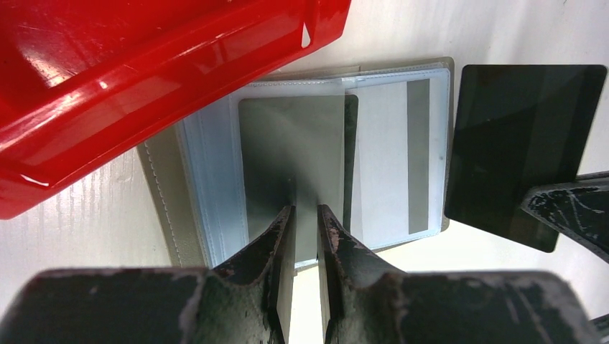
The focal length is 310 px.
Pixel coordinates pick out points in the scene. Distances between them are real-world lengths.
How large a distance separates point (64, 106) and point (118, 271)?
0.202 ft

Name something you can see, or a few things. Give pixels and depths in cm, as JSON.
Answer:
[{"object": "dark card", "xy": [517, 143], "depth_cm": 14.6}, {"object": "grey card", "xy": [291, 150], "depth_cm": 13.7}, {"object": "white card", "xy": [380, 158], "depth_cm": 15.7}, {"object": "open card holder", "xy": [161, 208], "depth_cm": 12.9}, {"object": "red bin", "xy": [108, 87], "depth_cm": 7.6}]

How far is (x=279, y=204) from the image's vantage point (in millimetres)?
143

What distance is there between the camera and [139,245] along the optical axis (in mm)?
131

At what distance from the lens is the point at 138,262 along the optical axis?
132mm

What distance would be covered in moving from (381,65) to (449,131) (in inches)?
2.06

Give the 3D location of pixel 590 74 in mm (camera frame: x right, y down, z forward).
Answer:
(114, -40, 124)

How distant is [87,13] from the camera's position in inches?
3.98

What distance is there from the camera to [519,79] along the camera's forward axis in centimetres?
14.2

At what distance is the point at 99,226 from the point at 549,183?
0.192 m

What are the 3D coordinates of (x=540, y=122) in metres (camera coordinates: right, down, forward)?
(0.104, -0.023, 0.138)

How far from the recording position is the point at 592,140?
257mm

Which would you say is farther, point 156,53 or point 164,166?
point 164,166

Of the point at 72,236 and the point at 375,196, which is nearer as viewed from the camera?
the point at 72,236

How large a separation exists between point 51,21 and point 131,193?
0.063 meters

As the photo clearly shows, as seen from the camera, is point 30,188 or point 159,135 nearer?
point 30,188

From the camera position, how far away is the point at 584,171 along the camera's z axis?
26.4 centimetres

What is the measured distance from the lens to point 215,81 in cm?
9.3
